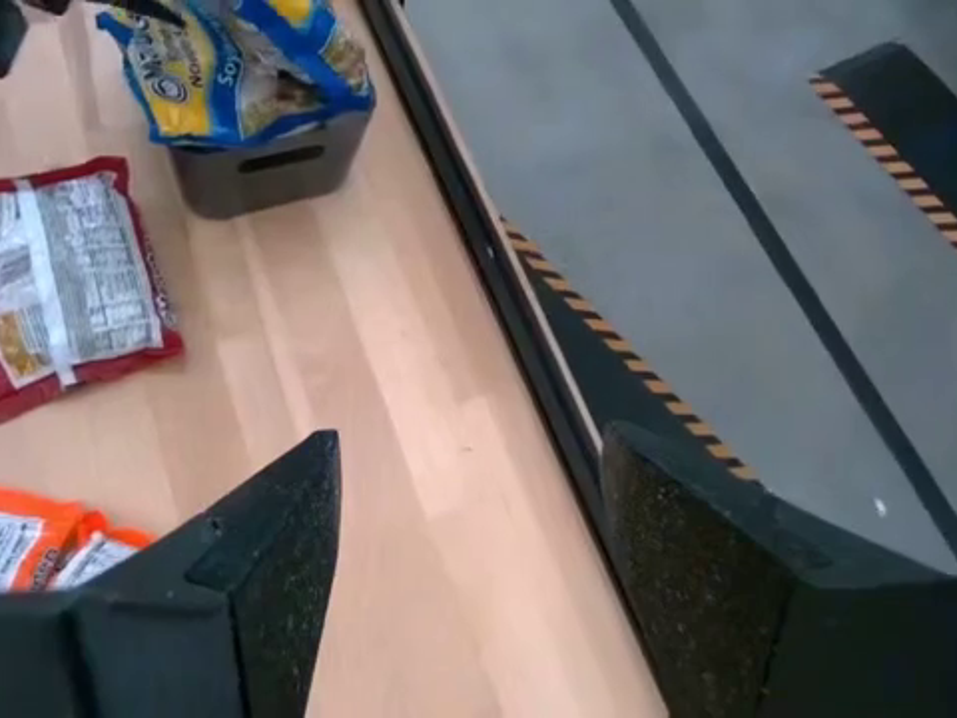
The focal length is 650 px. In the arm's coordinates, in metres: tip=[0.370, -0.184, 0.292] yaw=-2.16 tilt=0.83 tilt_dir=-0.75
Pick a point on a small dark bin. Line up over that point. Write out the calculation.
Small dark bin: at (266, 160)
Where the gripper would land: (331, 608)
Error right in the image ≈ -0.061 m
Error up in the image ≈ 0.257 m
Image right, in the arm's axes = (cos(yaw), sin(yaw)) = (cos(-2.16), sin(-2.16)) = (-0.556, -0.831)
Image up, in the arm's axes = (-sin(yaw), cos(yaw)) = (0.831, -0.556)
Move = error right · image right + error up · image up = -0.061 · (-0.556, -0.831) + 0.257 · (0.831, -0.556) = (0.247, -0.092) m
Goal = tip + move = (0.370, -0.184) + (0.247, -0.092) = (0.617, -0.276) m
Distance to move = √(0.247² + (-0.092)²) = 0.264 m
Lined up before the move (within 0.02 m)? 0.264 ≥ 0.02, so no
